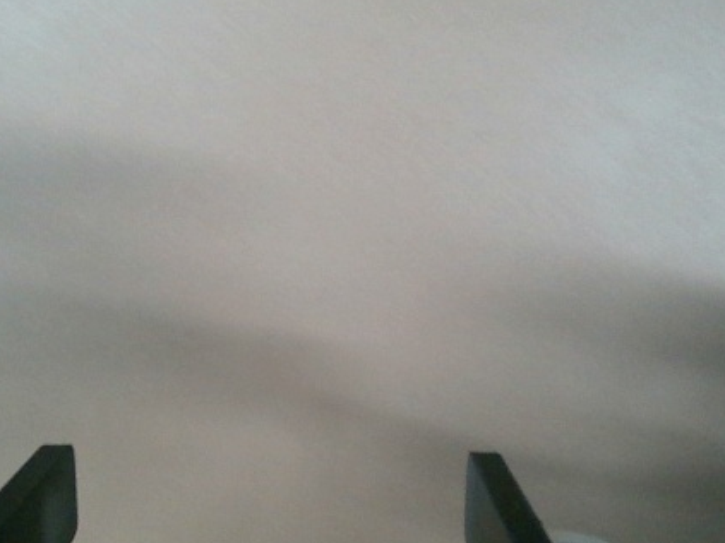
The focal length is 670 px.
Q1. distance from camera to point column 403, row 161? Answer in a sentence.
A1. I'd say 259 mm.

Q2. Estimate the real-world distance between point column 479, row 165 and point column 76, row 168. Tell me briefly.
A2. approx 162 mm

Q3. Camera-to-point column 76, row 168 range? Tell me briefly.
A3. Approximately 262 mm.

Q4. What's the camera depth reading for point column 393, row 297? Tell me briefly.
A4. Roughly 269 mm.

